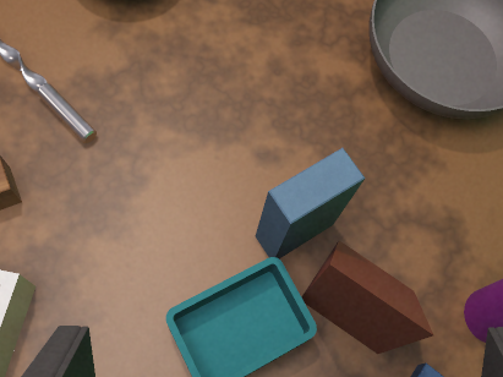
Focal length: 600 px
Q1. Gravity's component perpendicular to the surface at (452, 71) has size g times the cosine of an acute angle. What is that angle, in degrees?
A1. 0°

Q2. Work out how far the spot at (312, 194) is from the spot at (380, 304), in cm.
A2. 6.5 centimetres

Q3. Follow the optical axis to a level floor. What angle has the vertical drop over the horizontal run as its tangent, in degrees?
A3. 69°

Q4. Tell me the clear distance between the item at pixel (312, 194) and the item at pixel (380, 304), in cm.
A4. 1.0 centimetres

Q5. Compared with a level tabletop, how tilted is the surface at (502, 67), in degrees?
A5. 31°

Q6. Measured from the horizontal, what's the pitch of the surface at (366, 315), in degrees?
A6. 90°

